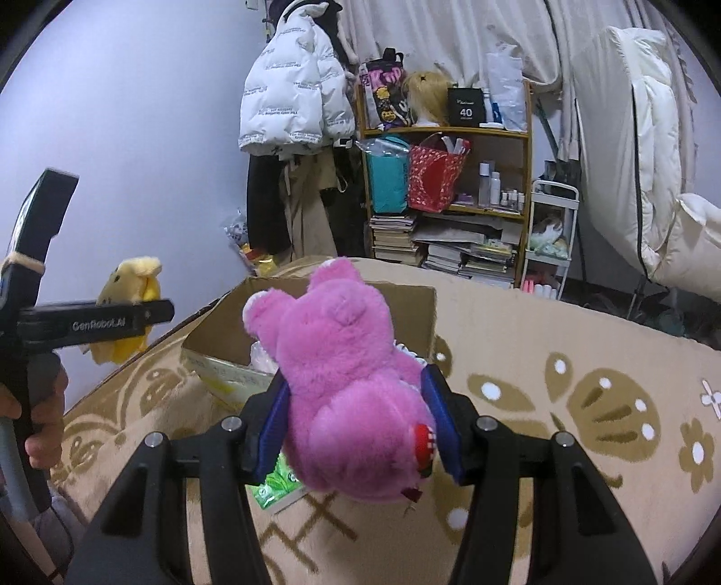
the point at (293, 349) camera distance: 4 inches
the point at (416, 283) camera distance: 21 inches
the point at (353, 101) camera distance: 37 inches
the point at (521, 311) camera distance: 17 inches
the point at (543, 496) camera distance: 2 inches
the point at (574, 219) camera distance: 30 inches
